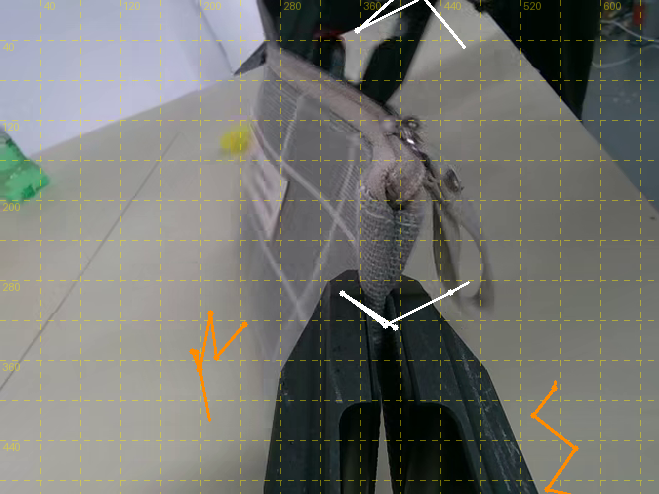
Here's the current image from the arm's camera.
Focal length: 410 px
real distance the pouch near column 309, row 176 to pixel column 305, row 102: 3 centimetres.
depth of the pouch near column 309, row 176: 15 centimetres.
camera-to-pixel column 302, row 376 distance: 6 centimetres.
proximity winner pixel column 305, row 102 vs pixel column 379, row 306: Pixel column 379, row 306.
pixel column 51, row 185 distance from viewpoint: 53 centimetres.
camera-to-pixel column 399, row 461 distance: 7 centimetres.
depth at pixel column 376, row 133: 8 centimetres.
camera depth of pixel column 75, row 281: 32 centimetres.
